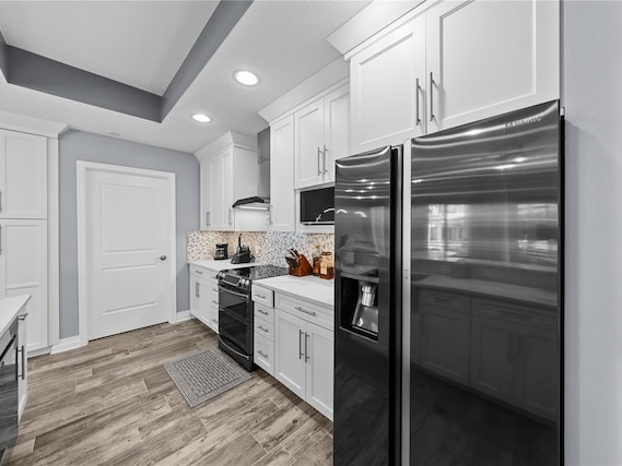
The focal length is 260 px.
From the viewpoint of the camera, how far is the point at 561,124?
2.71 feet

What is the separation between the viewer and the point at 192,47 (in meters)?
2.14

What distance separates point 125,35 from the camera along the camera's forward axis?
2047 millimetres

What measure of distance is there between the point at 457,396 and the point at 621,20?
1418mm

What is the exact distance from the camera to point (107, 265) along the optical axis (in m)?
3.44

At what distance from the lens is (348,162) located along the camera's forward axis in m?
1.37

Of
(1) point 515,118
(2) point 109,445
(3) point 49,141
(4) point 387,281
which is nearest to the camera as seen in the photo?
(1) point 515,118

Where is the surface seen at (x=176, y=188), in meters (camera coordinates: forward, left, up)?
(3.87, 1.90, 0.64)

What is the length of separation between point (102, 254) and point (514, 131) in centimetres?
417

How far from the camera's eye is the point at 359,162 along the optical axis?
4.30ft

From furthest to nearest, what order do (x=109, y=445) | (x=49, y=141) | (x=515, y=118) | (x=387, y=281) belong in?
(x=49, y=141)
(x=109, y=445)
(x=387, y=281)
(x=515, y=118)

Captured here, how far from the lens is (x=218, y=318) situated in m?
3.04

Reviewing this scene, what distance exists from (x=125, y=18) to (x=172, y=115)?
0.89m

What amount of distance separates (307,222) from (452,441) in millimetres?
1706

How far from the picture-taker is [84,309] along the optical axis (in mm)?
3229

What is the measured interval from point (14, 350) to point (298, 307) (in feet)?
5.55

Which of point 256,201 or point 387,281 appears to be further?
point 256,201

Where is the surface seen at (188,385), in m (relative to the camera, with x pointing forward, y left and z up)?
(2.31, 1.03, -1.31)

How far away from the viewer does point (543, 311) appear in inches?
30.5

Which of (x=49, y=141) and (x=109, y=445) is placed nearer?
(x=109, y=445)

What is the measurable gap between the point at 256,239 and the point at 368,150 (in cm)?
263

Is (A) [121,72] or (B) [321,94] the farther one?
(A) [121,72]

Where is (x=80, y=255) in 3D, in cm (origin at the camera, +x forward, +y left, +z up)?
(322, 266, -27)
